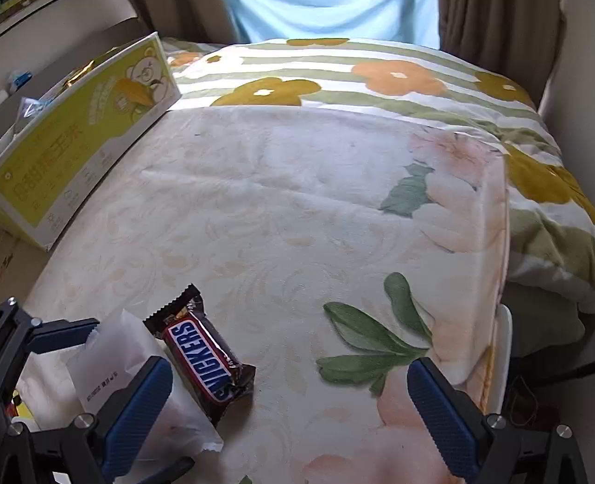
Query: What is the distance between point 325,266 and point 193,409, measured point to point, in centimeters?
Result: It comes to 10.4 centimeters.
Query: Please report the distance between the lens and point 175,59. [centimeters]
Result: Close to 103.9 centimeters.
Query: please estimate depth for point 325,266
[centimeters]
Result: Approximately 16.3 centimeters.
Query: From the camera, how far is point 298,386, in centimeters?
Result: Looks like 12.5 centimeters.
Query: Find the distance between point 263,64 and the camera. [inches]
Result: It's 32.8 inches away.
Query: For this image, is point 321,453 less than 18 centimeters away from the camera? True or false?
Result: true
